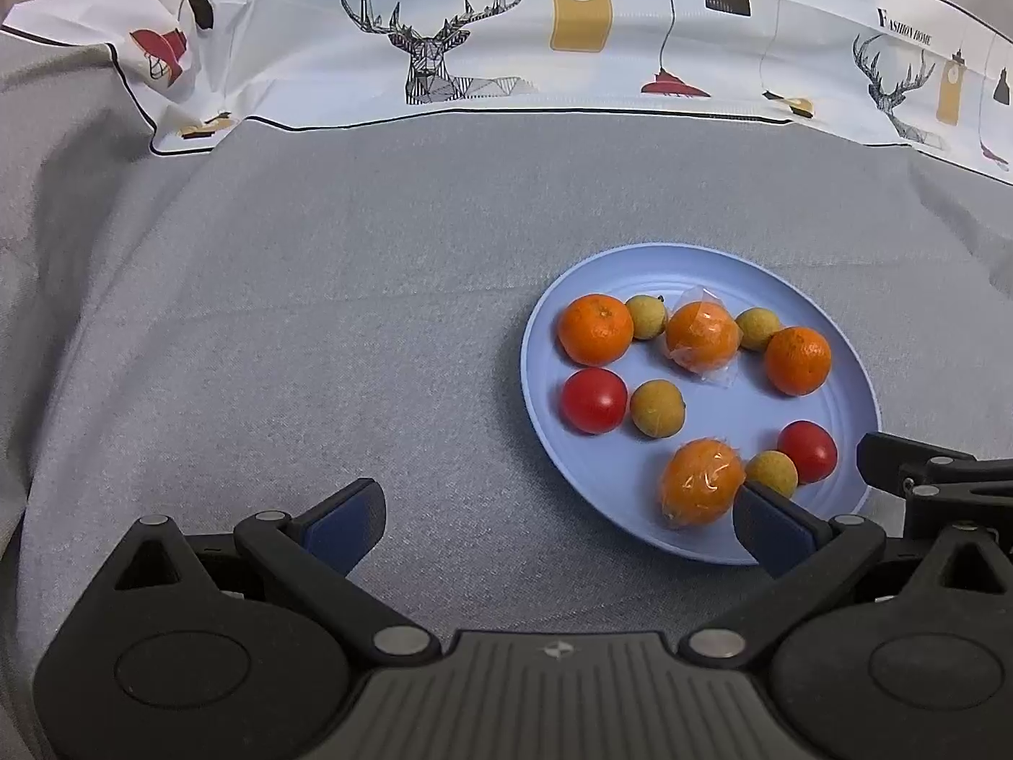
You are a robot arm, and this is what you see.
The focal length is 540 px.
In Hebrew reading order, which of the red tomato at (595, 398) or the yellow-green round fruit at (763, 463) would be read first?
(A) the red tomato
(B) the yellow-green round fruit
B
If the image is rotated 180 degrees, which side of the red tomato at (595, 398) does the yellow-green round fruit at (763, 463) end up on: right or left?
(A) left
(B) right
A
